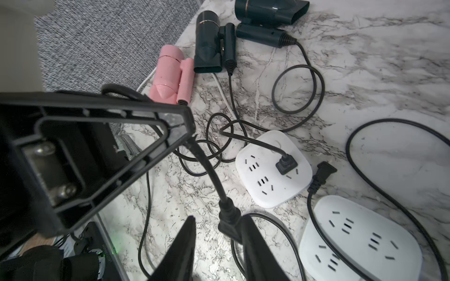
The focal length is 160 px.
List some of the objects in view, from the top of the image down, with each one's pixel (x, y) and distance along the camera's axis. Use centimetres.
dark green hair dryer: [260, 19]; 36.5 cm
dark green hair dryer: [215, 49]; 38.3 cm
pink hair dryer: [172, 83]; 40.4 cm
white power strip: [256, 167]; 25.6 cm
white power strip: [379, 246]; 17.3 cm

